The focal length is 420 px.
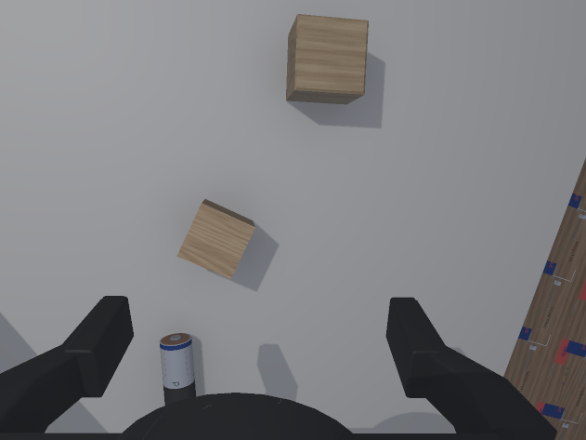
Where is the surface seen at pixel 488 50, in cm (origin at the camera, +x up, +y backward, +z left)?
(12.1, -30.3, -14.0)

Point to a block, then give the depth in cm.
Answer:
(326, 60), 24.5 cm

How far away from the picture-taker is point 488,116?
309 mm

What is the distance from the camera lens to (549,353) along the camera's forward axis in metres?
1.226

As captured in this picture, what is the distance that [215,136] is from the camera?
28.3cm

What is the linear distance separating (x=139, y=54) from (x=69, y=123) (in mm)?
63

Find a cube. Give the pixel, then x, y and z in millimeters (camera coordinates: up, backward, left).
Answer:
(216, 239), at (-12, -256, 46)

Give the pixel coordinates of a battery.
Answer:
(177,367)

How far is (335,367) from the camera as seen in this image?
12.41 inches

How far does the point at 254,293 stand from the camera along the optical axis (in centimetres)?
29.9

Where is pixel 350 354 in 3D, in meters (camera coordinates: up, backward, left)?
(-0.101, -0.316, -0.043)

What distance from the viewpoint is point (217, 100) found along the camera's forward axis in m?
0.280

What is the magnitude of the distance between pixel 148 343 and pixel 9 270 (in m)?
0.101

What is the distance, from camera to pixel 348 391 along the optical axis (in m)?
0.319

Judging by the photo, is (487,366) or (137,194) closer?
(137,194)

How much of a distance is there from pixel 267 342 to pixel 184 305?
65mm

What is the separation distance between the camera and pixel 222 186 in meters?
0.287

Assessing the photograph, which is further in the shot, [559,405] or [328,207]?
[559,405]

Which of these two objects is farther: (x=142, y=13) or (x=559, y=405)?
(x=559, y=405)

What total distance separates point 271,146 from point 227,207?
52 mm
